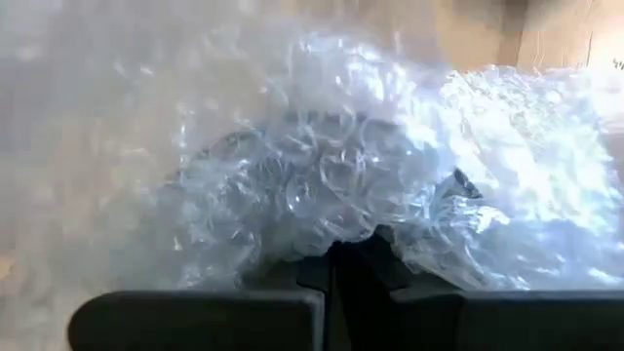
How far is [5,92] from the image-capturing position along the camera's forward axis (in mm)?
135

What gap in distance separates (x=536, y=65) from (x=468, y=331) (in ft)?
0.554

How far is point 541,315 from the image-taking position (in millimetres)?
36

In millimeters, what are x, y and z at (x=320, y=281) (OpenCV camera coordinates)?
(1, 20, 61)

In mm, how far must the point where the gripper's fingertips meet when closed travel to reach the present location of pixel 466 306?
74

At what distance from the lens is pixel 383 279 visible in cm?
6.2

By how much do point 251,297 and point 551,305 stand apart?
0.034m

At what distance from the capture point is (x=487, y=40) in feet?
0.510

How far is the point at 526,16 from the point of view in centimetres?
15.8

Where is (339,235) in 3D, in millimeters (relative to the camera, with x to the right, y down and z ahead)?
(7, 16, 86)

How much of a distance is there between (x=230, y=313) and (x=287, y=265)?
33 mm

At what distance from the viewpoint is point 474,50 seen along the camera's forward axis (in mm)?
155

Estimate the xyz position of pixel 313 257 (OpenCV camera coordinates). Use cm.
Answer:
(0.0, 1.8, 7.1)

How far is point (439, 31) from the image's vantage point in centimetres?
15.4

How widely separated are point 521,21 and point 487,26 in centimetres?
1.8

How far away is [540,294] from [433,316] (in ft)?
0.041

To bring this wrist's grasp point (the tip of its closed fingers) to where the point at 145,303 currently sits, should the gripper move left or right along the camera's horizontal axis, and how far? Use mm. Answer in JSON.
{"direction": "left", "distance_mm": 29}

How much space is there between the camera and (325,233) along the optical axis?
0.279ft

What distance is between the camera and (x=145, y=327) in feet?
0.115

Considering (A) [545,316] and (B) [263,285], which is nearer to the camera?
(A) [545,316]

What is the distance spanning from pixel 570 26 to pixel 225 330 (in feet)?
0.689

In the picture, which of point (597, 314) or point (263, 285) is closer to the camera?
point (597, 314)

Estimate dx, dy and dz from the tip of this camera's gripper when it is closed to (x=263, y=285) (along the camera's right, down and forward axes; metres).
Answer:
(-0.020, 0.002, -0.051)
